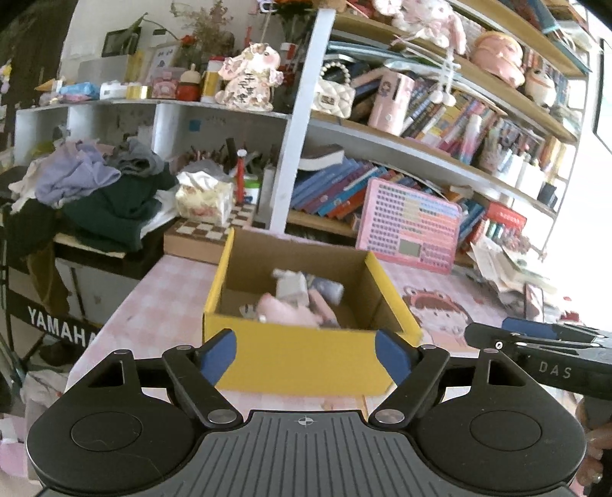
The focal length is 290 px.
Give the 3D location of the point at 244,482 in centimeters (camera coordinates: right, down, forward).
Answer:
(-1.1, 4.0, 4.0)

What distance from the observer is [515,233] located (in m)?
0.845

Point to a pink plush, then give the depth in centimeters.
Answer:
(290, 312), 34.3 centimeters

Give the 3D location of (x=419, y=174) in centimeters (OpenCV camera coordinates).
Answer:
(39.1, -31.0, 90.7)

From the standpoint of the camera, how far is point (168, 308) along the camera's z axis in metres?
0.404

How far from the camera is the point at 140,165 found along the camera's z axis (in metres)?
0.567

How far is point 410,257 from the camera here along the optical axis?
30.46 inches

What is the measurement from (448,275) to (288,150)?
1.906 feet

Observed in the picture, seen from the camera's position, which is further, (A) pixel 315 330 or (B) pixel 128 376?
(A) pixel 315 330

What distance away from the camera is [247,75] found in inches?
22.27

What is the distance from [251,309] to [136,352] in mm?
178

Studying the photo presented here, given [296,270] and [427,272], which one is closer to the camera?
[296,270]

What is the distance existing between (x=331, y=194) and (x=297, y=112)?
10.33 inches

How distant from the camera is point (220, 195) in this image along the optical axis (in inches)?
22.42

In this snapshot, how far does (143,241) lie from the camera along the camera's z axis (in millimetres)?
515

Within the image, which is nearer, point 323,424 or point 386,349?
point 323,424

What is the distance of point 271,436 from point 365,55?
0.777 meters

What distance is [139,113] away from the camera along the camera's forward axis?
0.840 metres
